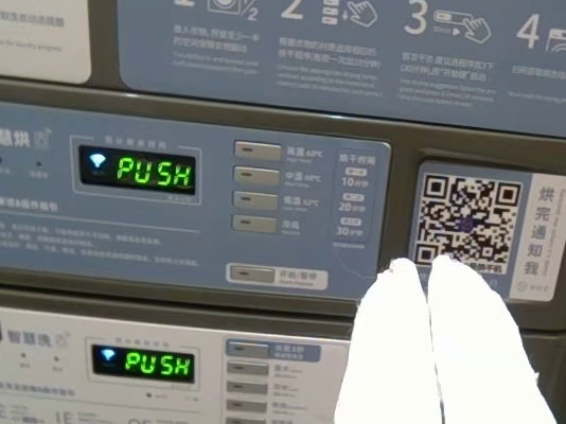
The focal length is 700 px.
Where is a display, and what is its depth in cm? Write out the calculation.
Pixel: (127, 169)
Endpoints: (80, 163), (195, 176)
Size in pixels = sqrt((195 - 80)^2 + (176 - 163)^2) = 116 px
Real size ≈ 6.9 cm
Depth = focal length * real size / size in pixels = 700 * 6.9 / 116 = 41.6 cm
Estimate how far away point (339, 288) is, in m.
0.452
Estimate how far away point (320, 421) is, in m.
0.500
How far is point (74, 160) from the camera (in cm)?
41.3
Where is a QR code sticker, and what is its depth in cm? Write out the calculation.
Pixel: (466, 211)
Endpoints: (418, 216), (516, 230)
Size in pixels = sqrt((516 - 418)^2 + (230 - 216)^2) = 99 px
Real size ≈ 6.3 cm
Depth = focal length * real size / size in pixels = 700 * 6.3 / 99 = 44.5 cm
